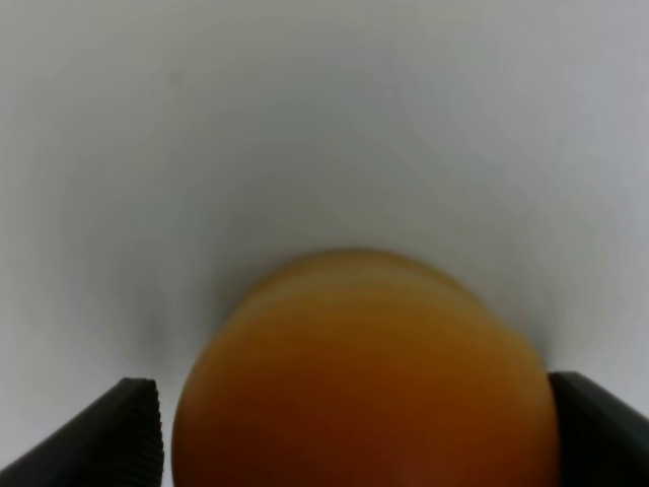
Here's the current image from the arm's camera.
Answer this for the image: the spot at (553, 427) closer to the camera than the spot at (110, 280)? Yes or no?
Yes.

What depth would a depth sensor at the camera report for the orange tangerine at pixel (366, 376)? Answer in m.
0.093

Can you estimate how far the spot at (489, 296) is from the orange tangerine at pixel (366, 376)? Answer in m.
0.044

